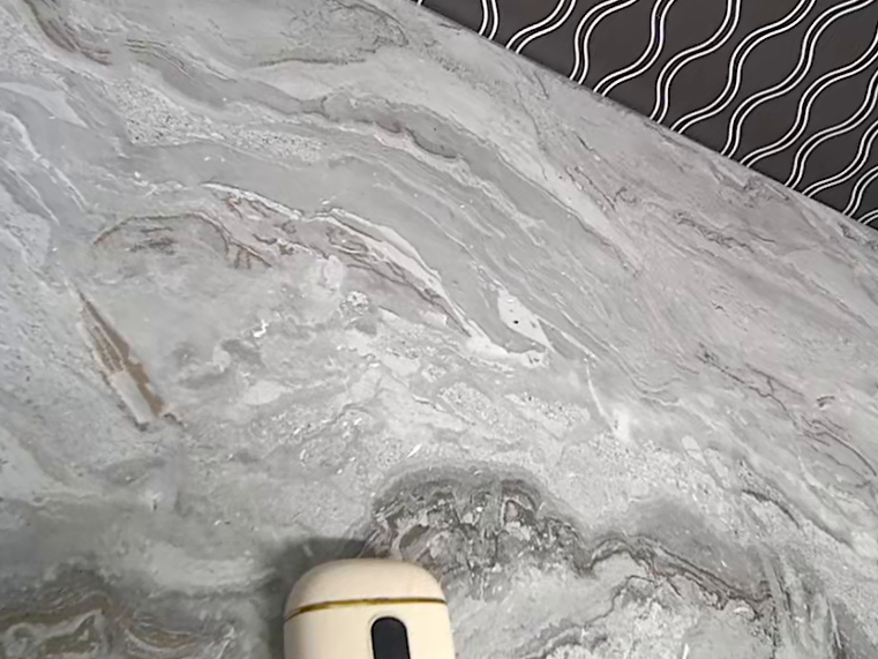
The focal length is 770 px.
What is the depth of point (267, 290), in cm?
30.9
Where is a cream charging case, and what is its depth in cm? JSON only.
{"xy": [365, 607], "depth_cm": 23.2}
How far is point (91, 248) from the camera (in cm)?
27.8
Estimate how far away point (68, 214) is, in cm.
28.1
